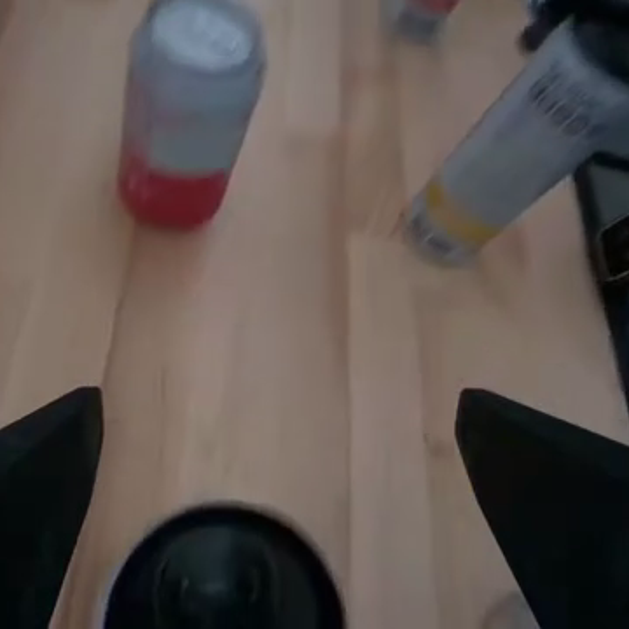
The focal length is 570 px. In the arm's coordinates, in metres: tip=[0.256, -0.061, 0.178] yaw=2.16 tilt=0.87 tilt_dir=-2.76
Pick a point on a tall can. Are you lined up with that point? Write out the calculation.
Tall can: at (198, 46)
Where the gripper would land if it went straight down: (162, 545)
Error right in the picture ≈ -0.012 m (measured parallel to the ground, though from here the point appears right of the landing spot)
Error up in the picture ≈ 0.187 m
Picture right, in the arm's axes = (cos(yaw), sin(yaw)) = (cos(2.16), sin(2.16)) = (-0.556, 0.831)
Picture up, in the arm's axes = (-sin(yaw), cos(yaw)) = (-0.831, -0.556)
Move = error right × picture right + error up × picture up = -0.012 × (-0.556, 0.831) + 0.187 × (-0.831, -0.556) = (-0.149, -0.114) m
Goal = tip + move = (0.256, -0.061) + (-0.149, -0.114) = (0.107, -0.175) m
Distance to move = √((-0.149)² + (-0.114)²) = 0.188 m
Lined up (within 0.02 m)? 0.188 ≥ 0.02, so no
